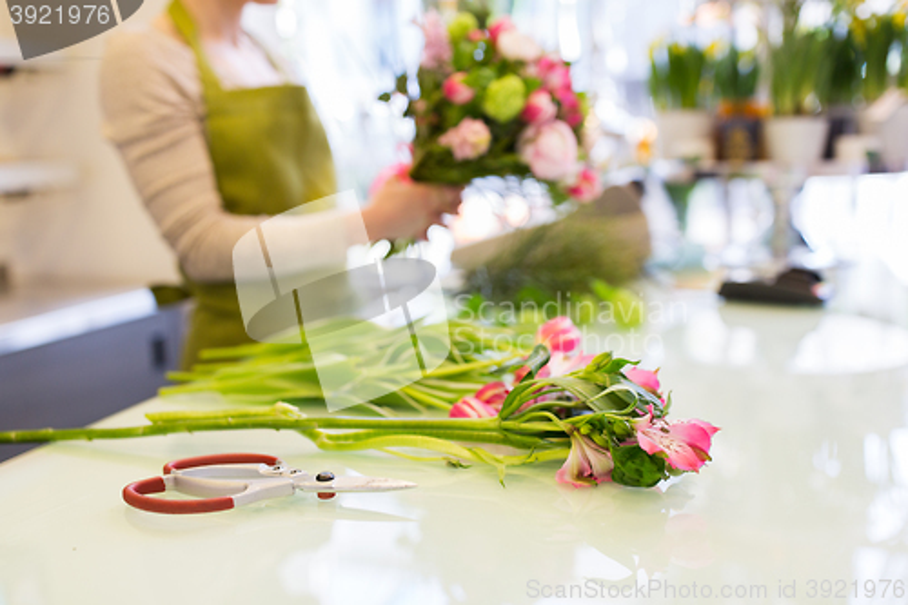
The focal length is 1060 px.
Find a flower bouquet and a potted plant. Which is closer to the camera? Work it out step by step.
Flower bouquet: at (493, 109), depth ≈ 123.6 cm
Potted plant: at (798, 99), depth ≈ 182.4 cm
Comparison: 123.6 < 182.4
Answer: flower bouquet
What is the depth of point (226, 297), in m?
1.432
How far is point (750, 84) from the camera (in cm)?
195.4
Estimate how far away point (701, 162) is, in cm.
188.0
